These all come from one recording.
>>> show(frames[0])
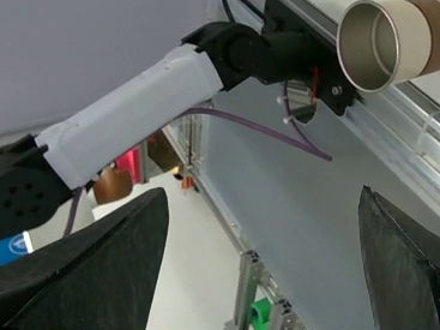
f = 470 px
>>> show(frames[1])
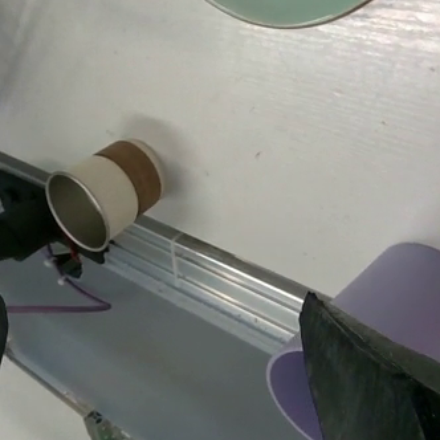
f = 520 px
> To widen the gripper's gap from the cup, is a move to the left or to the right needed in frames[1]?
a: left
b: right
b
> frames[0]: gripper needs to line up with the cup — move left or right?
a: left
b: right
b
